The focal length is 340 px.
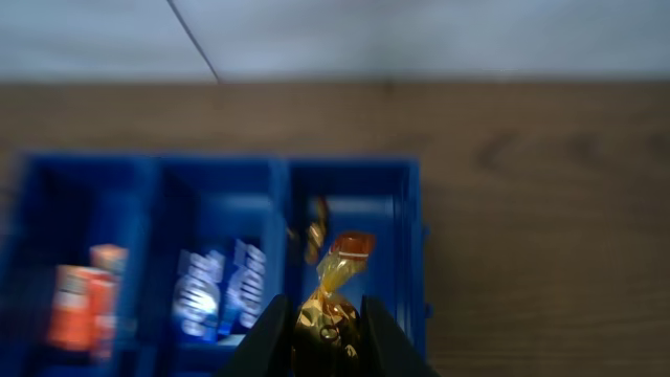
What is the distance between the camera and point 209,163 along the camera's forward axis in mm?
258

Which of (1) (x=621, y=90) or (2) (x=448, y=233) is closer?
(2) (x=448, y=233)

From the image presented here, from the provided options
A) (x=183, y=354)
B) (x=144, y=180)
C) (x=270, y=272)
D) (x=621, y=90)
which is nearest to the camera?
(x=270, y=272)

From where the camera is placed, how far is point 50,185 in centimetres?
26.8

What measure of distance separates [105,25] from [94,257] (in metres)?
0.210

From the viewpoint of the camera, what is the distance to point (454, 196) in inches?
12.76

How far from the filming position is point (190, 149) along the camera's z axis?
1.142 ft

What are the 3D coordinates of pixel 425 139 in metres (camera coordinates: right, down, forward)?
(0.092, -0.052, 0.344)

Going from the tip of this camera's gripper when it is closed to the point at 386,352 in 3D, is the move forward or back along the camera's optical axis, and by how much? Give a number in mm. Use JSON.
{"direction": "back", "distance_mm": 38}

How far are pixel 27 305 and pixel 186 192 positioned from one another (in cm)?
13.6

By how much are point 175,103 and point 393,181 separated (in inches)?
9.85

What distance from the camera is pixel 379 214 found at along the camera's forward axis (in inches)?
12.39

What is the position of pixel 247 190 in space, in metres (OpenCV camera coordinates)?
(-0.077, -0.002, 0.307)

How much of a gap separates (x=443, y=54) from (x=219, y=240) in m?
0.274

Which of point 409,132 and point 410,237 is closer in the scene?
point 410,237

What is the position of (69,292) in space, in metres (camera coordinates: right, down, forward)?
(-0.212, 0.081, 0.273)

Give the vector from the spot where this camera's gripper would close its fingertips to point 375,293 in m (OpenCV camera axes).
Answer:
(0.036, 0.057, 0.193)

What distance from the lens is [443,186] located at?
0.327 meters

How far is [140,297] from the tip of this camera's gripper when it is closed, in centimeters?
19.0

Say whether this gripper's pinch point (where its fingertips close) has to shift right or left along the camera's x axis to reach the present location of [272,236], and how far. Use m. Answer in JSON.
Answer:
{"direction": "left", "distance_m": 0.042}

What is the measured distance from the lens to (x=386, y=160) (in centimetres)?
25.1

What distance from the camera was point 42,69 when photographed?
0.370m

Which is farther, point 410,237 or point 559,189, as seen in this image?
point 559,189

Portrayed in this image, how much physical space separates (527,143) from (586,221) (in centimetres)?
8.9

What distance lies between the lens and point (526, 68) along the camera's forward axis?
346 millimetres

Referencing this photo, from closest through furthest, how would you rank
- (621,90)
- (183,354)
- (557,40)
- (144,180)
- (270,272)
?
(270,272) < (144,180) < (183,354) < (557,40) < (621,90)

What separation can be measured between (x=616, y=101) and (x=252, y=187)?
14.84 inches
